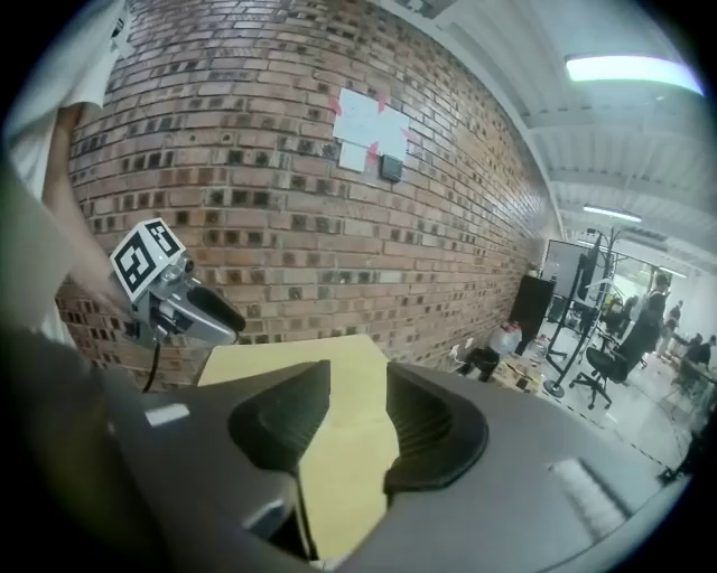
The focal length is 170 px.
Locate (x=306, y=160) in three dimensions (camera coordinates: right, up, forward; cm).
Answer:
(-16.3, 37.3, 45.4)

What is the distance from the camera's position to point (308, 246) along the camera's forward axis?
54.0 cm

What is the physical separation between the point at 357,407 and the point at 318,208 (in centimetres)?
59.2

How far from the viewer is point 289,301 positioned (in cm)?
56.5

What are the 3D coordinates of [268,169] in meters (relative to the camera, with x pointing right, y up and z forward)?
(-0.269, 0.329, 0.418)

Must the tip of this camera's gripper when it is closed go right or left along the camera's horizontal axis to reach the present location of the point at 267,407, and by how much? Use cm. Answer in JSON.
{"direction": "left", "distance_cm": 3.1}

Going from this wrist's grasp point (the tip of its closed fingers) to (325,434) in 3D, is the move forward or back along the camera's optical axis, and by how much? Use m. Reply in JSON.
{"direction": "forward", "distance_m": 0.185}

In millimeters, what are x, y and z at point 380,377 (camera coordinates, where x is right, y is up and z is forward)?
(68, -309, 485)

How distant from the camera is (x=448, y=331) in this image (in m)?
1.074

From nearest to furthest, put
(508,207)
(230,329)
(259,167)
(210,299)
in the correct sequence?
(230,329), (210,299), (259,167), (508,207)

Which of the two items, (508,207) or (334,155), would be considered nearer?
(334,155)

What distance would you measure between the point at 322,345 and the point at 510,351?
189.2 cm

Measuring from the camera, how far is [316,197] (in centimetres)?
50.4

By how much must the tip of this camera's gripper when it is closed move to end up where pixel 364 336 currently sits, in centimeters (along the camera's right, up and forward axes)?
(3.3, -19.3, 60.4)

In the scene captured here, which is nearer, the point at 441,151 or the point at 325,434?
the point at 325,434

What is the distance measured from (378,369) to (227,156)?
81.5 centimetres

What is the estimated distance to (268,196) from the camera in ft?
1.455

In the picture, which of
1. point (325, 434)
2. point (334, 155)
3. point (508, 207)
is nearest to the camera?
point (325, 434)

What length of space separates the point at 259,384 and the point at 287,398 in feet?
0.050

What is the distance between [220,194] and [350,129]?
46.9cm

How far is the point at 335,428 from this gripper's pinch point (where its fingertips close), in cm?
35.5

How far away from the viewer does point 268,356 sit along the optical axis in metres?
0.504

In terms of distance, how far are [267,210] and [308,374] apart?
51.6cm

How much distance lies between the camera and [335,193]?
52.4 centimetres

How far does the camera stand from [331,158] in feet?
1.580

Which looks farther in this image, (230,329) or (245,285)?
(245,285)

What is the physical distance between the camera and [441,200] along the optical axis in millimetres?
722
